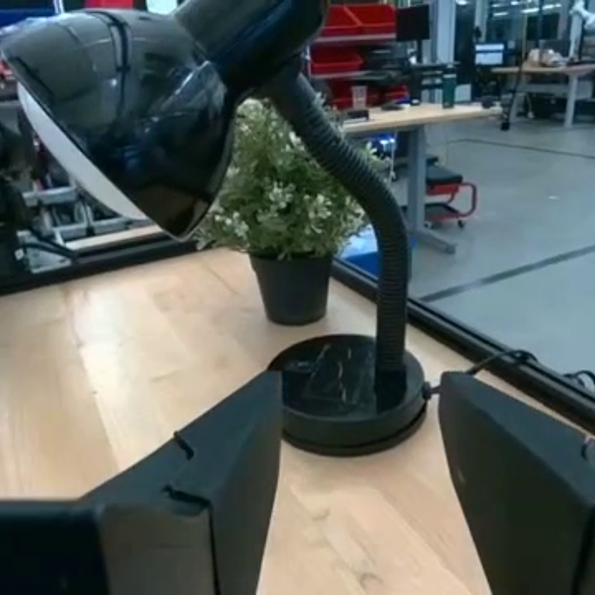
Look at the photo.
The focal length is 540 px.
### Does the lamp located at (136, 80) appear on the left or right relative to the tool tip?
Left, no doubt.

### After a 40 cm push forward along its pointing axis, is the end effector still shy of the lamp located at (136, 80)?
No

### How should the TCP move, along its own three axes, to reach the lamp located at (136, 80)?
Move the gripper 9.1 cm left, 6.5 cm up and 17.4 cm forward.

